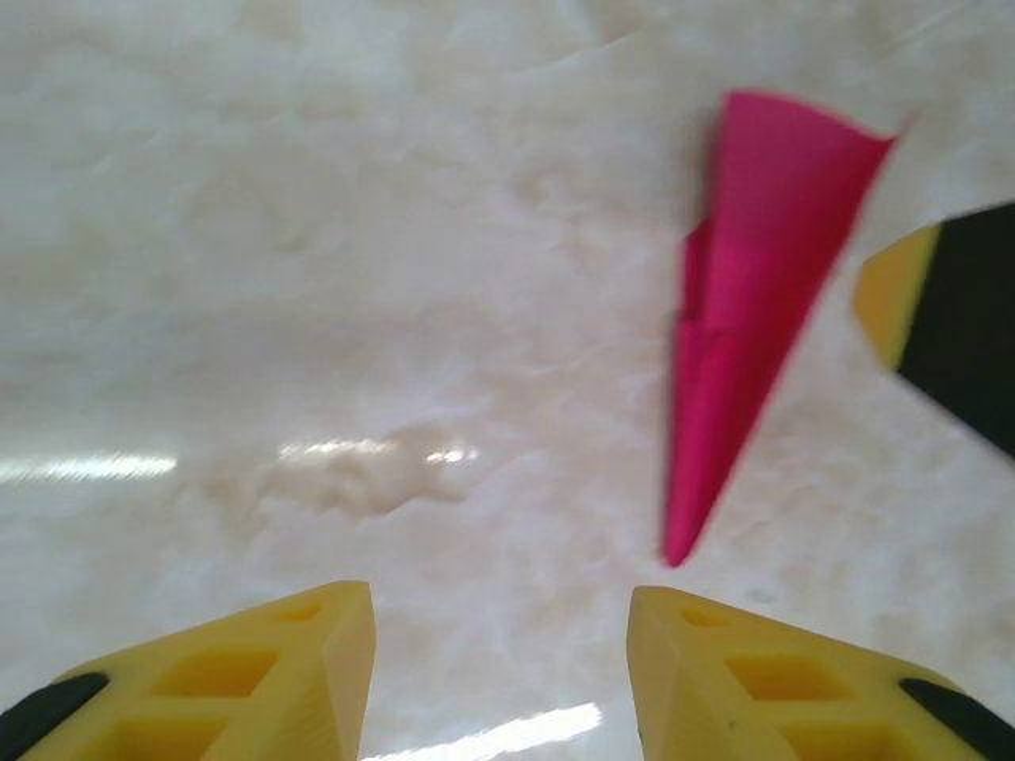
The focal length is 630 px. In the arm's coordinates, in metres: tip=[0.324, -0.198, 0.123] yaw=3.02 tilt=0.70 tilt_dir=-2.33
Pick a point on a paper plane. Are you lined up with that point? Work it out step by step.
Paper plane: at (746, 317)
Spot straight below the gripper: (342, 526)
Gap right in the image ≈ 0.157 m
Gap up in the image ≈ 0.078 m
Image right, in the arm's axes = (cos(yaw), sin(yaw)) = (cos(3.02), sin(3.02)) = (-0.993, 0.121)
Image up, in the arm's axes = (-sin(yaw), cos(yaw)) = (-0.121, -0.993)
Move = gap right × image right + gap up × image up = 0.157 × (-0.993, 0.121) + 0.078 × (-0.121, -0.993) = (-0.165, -0.058) m
New position = tip + move = (0.324, -0.198) + (-0.165, -0.058) = (0.159, -0.256) m
Length of the move = √((-0.165)² + (-0.058)²) = 0.175 m
Lined up (within 0.02 m)? 0.175 ≥ 0.02, so no
